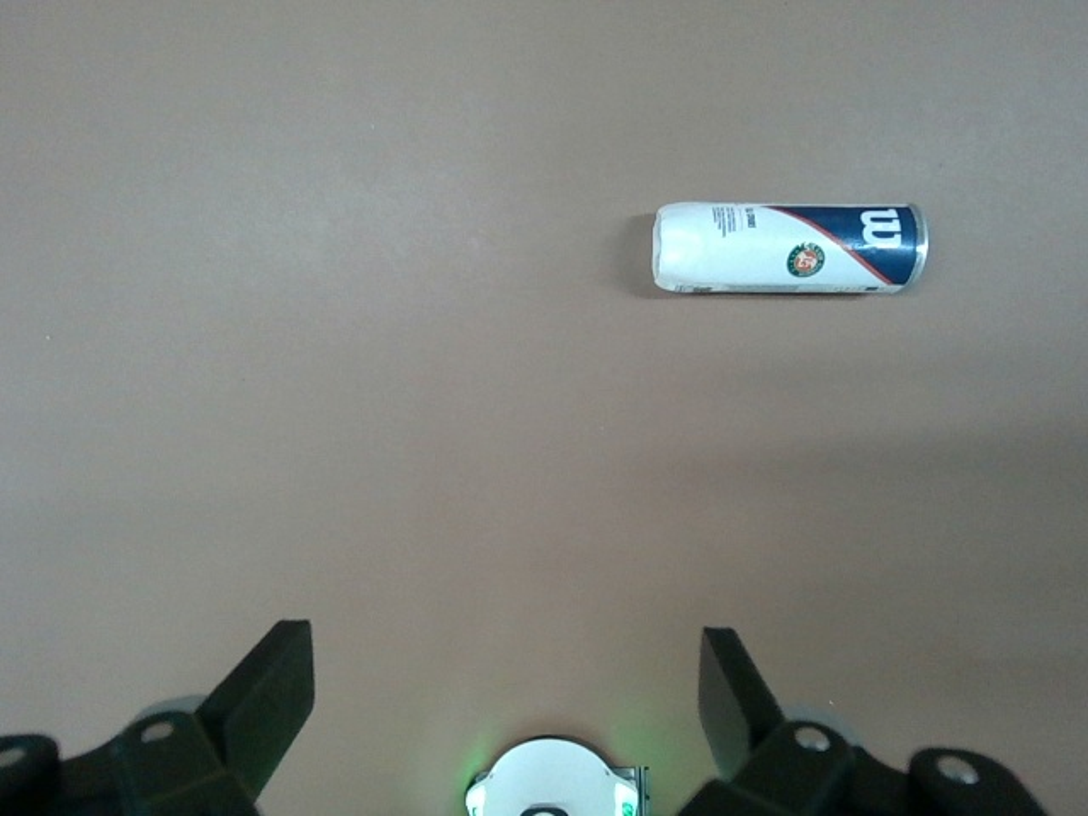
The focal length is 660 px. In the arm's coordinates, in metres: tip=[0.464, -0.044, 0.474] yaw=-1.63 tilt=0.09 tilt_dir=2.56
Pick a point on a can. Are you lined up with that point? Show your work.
Can: at (711, 247)
Where the gripper would land: (561, 397)
Gap right in the image ≈ 0.126 m
Gap up in the image ≈ 0.133 m
Image right, in the arm's axes = (cos(yaw), sin(yaw)) = (cos(-1.63), sin(-1.63)) = (-0.059, -0.998)
Image up, in the arm's axes = (-sin(yaw), cos(yaw)) = (0.998, -0.059)
Move = gap right · image right + gap up · image up = 0.126 · (-0.059, -0.998) + 0.133 · (0.998, -0.059) = (0.125, -0.134) m
Goal = tip + move = (0.464, -0.044) + (0.125, -0.134) = (0.589, -0.178) m
Length of the move = √(0.125² + (-0.134)²) = 0.183 m
Lined up (within 0.02 m)? 0.183 ≥ 0.02, so no
